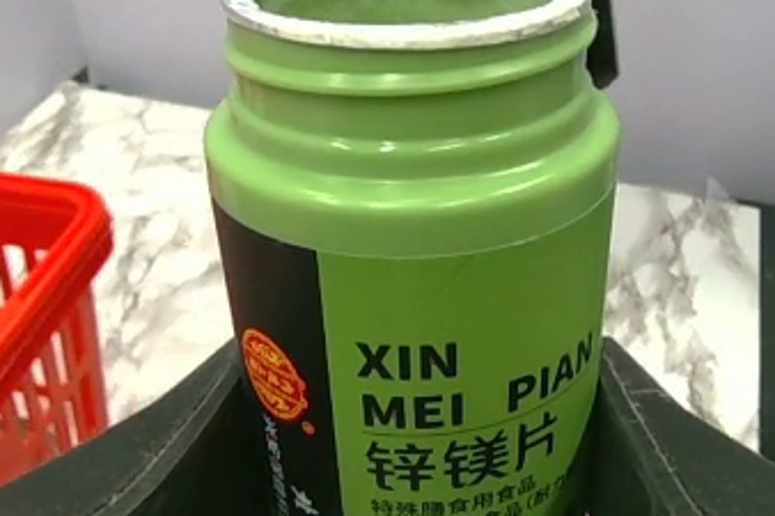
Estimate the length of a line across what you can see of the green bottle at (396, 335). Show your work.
Real span ≈ 4.4 cm
Edges: (237, 335), (599, 335)
Apparent span = 599 - 237 = 362 px
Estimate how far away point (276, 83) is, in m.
0.087
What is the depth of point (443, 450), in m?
0.103
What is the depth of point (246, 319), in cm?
10.4
